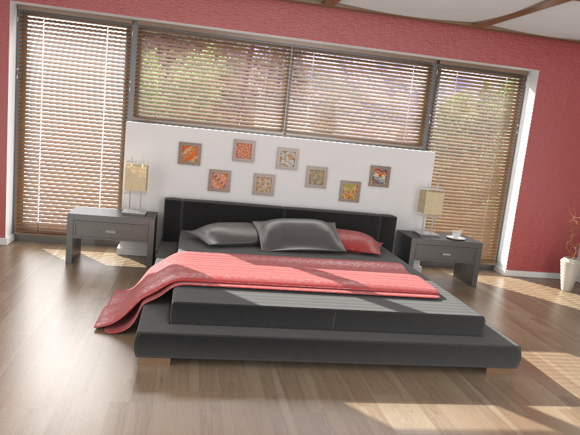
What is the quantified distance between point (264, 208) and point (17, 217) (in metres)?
2.29

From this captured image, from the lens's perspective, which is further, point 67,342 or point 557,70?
point 557,70

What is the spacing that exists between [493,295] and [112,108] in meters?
3.85

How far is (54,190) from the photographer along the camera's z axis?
215 inches

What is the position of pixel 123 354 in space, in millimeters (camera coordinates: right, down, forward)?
(-903, 744, 3172)

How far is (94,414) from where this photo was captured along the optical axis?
8.29 ft

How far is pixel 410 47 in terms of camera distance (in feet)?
18.3

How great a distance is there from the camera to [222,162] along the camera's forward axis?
5.37 metres

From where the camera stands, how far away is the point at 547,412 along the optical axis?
2.98 meters

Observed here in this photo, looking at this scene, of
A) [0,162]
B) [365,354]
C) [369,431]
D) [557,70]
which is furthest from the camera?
[557,70]

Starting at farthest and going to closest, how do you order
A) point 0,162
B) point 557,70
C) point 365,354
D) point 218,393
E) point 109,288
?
point 557,70, point 0,162, point 109,288, point 365,354, point 218,393

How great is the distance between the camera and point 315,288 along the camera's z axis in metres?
3.64

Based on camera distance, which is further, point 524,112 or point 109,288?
point 524,112

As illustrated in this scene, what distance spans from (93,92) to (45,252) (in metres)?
1.50

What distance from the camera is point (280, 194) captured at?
550cm

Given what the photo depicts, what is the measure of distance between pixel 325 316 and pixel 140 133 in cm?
276

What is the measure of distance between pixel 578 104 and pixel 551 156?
0.57 metres

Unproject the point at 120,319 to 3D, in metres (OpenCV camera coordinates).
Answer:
(-1.05, 0.64, 3.65)

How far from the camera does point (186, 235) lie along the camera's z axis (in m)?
4.96

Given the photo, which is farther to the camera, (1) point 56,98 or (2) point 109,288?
(1) point 56,98

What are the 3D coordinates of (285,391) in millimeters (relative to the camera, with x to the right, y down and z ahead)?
(-23, 873, 2923)

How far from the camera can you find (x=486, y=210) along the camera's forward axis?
243 inches

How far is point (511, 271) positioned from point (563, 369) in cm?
260
